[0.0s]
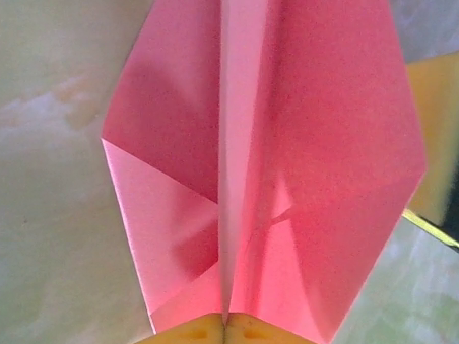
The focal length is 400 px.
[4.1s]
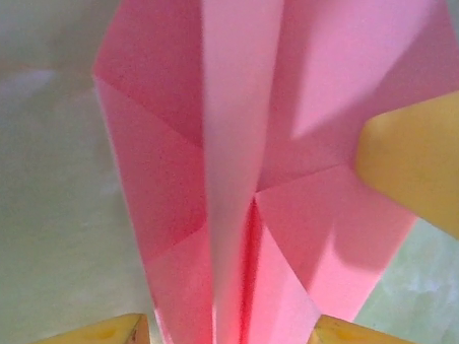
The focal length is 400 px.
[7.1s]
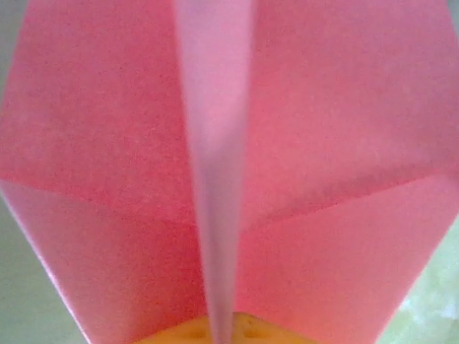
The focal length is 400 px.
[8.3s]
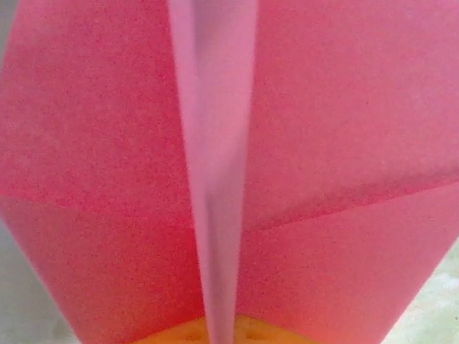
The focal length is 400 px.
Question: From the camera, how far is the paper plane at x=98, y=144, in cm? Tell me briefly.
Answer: Around 8.3 cm.

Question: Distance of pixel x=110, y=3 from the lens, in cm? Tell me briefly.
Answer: Looks like 8.3 cm.

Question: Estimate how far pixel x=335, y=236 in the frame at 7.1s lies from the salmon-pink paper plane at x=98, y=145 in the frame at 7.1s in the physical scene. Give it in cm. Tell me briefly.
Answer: Close to 5.6 cm.

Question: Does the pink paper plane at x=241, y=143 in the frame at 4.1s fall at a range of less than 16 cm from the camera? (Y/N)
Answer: Y

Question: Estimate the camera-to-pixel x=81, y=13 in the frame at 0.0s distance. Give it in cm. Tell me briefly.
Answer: It's 7.5 cm away.

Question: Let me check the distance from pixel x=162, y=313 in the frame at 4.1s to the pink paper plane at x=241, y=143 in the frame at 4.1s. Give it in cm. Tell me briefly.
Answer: ~5.0 cm

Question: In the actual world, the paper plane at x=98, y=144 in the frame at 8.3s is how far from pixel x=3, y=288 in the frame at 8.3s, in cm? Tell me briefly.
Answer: 4.2 cm

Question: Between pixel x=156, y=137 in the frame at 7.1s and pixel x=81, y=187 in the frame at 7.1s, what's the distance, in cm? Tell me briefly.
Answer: Looks like 1.9 cm.

